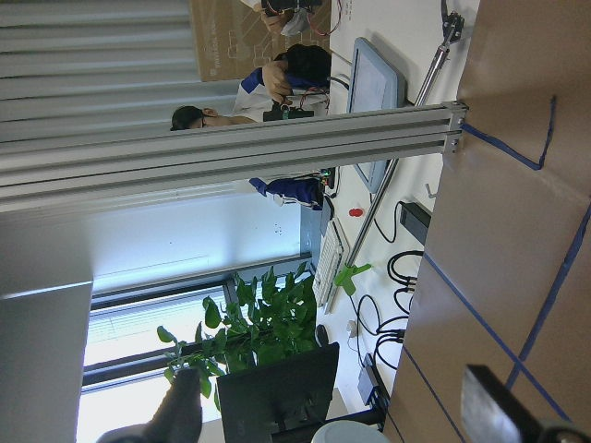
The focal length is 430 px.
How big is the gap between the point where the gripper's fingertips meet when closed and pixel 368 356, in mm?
1175

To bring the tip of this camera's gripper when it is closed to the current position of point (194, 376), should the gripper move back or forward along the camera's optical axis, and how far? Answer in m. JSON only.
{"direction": "back", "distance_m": 0.022}

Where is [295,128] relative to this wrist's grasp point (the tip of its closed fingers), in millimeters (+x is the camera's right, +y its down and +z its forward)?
(-15, -168, 349)

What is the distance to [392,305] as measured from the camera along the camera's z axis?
3.508 ft

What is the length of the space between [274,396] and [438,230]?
68.1cm

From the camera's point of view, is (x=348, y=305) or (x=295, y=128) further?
(x=348, y=305)

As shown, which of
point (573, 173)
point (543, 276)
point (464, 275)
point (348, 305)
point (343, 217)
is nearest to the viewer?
point (573, 173)

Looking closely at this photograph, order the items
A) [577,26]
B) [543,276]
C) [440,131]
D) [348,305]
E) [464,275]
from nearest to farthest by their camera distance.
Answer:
1. [577,26]
2. [543,276]
3. [440,131]
4. [464,275]
5. [348,305]

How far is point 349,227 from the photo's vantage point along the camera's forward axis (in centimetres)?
126.5

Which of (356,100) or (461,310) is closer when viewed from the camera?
(461,310)

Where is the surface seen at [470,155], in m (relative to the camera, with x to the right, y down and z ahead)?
(0.235, -0.090, 0.582)

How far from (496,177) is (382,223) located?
503 millimetres

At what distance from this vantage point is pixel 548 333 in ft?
1.647

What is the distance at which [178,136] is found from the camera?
484mm

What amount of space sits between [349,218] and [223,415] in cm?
63.2

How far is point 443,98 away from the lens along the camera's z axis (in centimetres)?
73.9

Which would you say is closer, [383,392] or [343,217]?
[383,392]

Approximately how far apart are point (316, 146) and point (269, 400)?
0.822 m

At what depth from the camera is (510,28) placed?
1.581ft

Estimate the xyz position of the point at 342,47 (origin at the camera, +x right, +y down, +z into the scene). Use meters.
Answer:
(0.116, -0.454, 1.120)

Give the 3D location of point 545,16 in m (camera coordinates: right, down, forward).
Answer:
(0.253, -0.210, 0.436)

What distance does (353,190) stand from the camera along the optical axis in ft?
3.895

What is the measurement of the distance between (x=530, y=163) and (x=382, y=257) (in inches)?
24.11

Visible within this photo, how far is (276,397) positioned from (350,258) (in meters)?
0.419

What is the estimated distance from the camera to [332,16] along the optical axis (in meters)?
1.141

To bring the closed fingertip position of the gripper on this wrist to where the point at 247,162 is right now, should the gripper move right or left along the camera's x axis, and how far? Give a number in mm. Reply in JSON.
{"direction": "left", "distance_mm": 71}

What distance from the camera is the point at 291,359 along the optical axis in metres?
1.053
